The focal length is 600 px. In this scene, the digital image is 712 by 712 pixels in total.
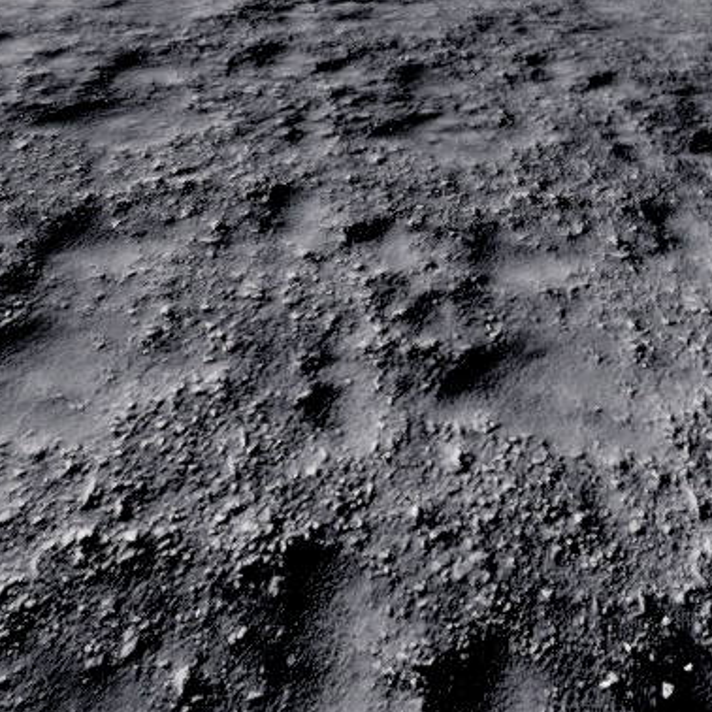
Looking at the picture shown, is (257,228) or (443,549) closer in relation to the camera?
(443,549)

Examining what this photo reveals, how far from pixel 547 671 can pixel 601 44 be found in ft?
34.6

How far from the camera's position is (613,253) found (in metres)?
6.58

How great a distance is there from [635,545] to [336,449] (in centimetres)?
201

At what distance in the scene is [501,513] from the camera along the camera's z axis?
13.9 feet

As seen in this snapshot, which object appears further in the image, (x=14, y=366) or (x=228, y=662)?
(x=14, y=366)

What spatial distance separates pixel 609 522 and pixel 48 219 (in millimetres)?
5443

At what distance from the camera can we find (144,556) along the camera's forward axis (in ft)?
11.6

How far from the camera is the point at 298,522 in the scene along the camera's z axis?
3898mm

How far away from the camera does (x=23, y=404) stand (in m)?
4.10

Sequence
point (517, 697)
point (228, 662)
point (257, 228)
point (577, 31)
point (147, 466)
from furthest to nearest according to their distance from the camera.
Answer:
point (577, 31), point (257, 228), point (147, 466), point (517, 697), point (228, 662)

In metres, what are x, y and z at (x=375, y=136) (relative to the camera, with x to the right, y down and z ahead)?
(0.19, -2.73, 7.63)

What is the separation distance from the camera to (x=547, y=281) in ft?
20.0

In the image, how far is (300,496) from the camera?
4.03 meters

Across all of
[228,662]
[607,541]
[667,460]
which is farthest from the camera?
[667,460]

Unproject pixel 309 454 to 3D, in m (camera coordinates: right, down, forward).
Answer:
(-0.35, 0.70, 4.27)

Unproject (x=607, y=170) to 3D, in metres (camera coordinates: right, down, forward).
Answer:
(2.92, -2.22, 7.81)

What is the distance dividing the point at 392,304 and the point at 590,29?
8754 millimetres

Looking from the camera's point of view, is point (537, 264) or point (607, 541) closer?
point (607, 541)

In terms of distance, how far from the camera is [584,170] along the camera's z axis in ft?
25.4

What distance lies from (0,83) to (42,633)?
7290 mm

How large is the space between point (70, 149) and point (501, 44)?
737cm

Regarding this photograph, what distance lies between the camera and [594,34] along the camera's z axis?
11.2 meters
